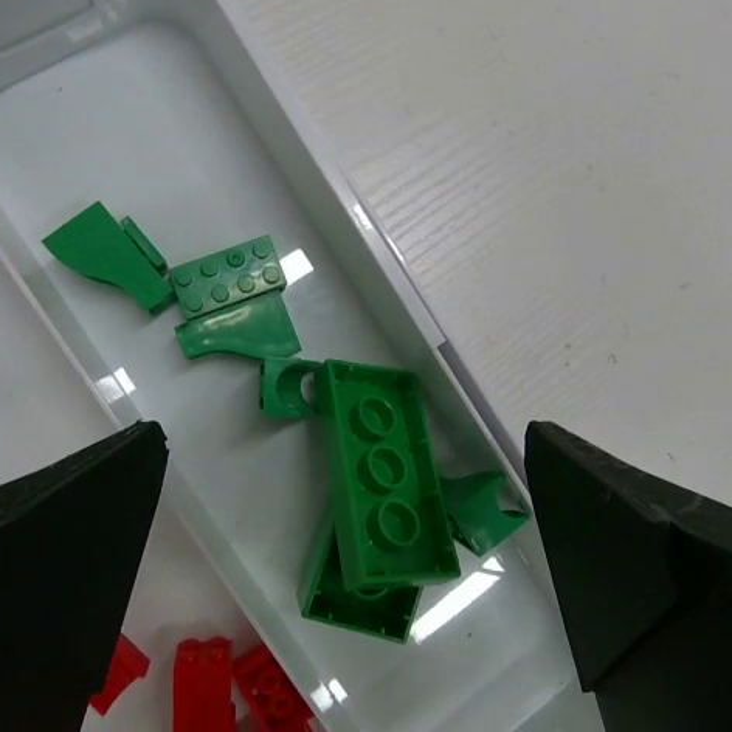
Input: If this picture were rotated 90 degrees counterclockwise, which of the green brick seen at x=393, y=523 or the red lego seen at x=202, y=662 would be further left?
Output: the green brick
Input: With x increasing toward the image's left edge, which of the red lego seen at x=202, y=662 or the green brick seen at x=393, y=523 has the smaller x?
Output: the green brick
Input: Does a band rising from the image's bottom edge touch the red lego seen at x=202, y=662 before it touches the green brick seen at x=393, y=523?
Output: yes
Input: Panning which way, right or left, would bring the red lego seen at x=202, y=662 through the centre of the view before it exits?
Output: left
